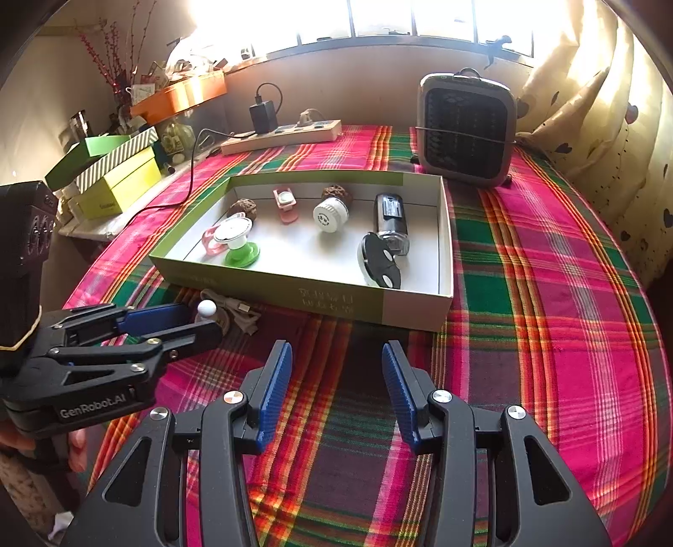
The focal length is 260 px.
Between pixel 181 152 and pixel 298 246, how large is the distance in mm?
577

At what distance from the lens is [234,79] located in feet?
1.68

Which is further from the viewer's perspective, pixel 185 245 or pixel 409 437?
pixel 185 245

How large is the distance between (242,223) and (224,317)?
3.10 inches

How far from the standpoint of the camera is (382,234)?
185mm

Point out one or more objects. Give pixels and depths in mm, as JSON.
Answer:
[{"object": "grey heater", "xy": [467, 126], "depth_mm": 215}, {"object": "power strip", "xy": [282, 135], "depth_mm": 428}]

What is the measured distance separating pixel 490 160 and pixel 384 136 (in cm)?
24.7

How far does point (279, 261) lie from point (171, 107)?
556 mm

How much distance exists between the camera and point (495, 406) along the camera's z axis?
113mm

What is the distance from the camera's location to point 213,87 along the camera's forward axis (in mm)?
465

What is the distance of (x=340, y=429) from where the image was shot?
120 mm

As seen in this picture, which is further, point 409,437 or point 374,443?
point 374,443

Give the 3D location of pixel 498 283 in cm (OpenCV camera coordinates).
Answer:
(12.4, 0.1, 16.8)

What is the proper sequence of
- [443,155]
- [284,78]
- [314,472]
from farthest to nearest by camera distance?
[284,78]
[443,155]
[314,472]

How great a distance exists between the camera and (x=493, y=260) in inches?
7.22

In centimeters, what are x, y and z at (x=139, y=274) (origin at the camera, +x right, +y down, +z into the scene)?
(-22.4, -0.9, 23.5)

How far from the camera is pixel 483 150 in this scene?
223 mm

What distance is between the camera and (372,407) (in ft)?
0.42
